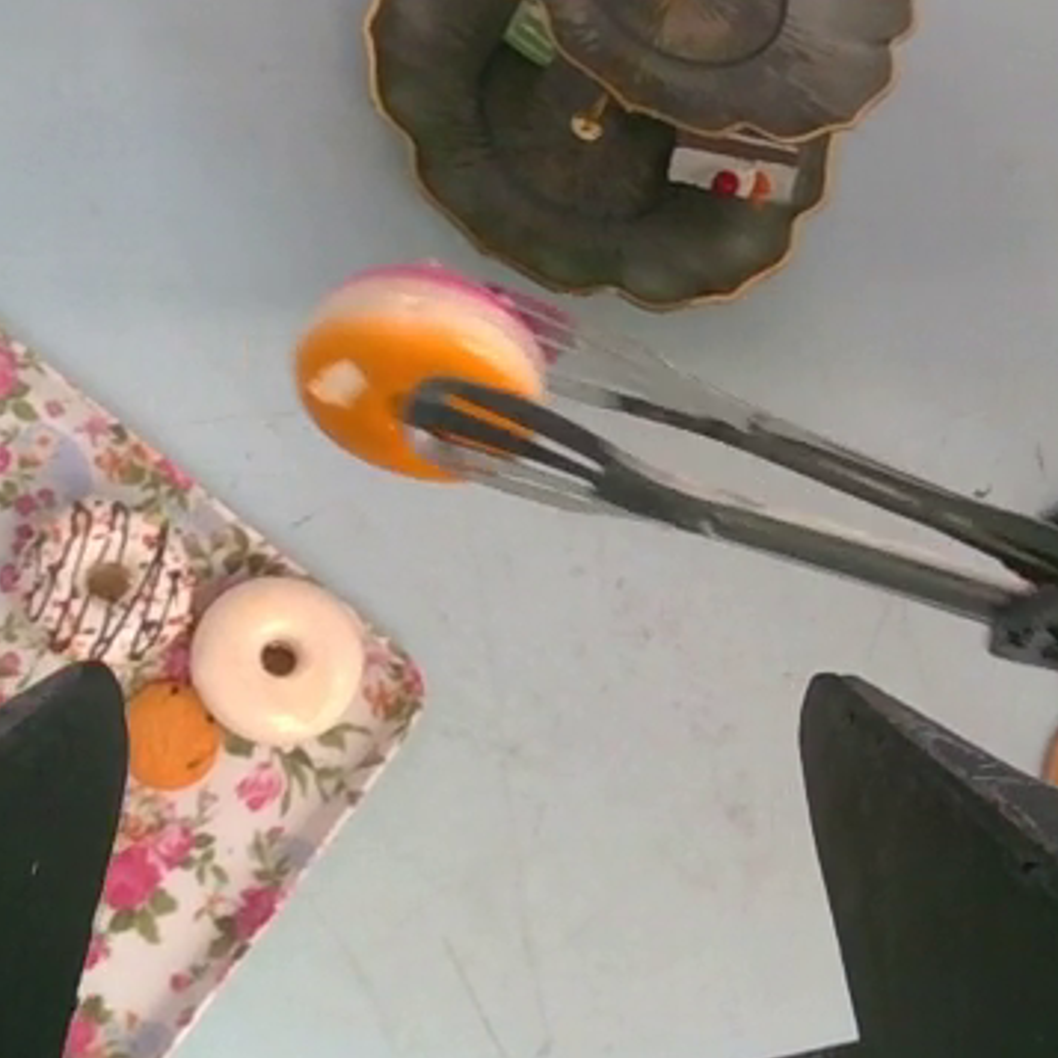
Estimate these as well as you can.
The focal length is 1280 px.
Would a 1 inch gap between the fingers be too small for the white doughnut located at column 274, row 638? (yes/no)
yes

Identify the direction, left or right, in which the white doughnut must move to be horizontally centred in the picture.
right

